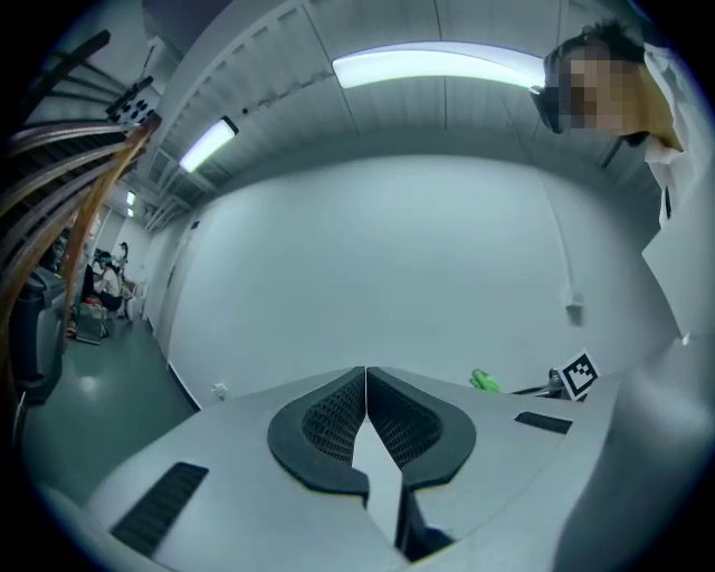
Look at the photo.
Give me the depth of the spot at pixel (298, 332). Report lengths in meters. 0.76 meters.
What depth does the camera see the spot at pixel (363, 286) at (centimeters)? 73 centimeters.
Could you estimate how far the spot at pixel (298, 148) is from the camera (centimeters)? 134 centimeters.
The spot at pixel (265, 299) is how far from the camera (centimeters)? 87 centimeters.
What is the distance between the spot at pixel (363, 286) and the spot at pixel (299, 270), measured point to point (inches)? 14 inches.
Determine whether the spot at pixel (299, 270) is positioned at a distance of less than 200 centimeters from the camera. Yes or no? Yes.
